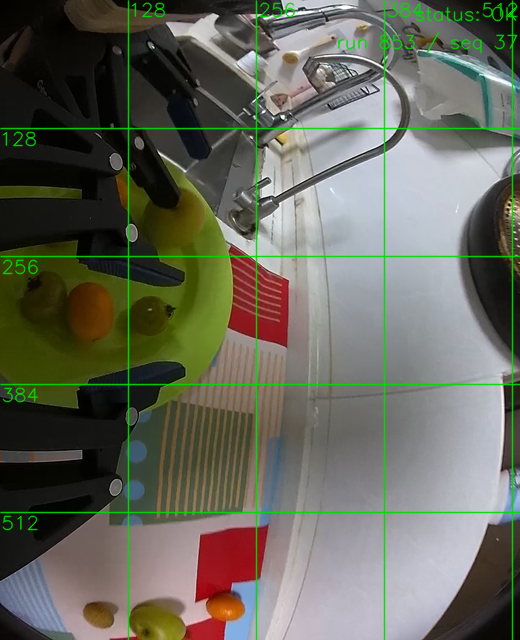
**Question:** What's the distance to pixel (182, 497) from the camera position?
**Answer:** 16.1 cm

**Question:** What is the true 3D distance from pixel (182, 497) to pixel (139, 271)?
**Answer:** 18.0 cm

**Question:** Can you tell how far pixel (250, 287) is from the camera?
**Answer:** 26.7 cm

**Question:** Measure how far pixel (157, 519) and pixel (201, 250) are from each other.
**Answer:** 23.6 cm

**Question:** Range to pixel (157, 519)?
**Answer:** 14.0 cm

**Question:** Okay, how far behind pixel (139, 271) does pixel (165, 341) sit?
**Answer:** 8.9 cm

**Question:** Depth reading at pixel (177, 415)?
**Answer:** 18.0 cm

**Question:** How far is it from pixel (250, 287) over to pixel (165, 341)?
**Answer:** 12.4 cm

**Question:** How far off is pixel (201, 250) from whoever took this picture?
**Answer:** 21.6 cm

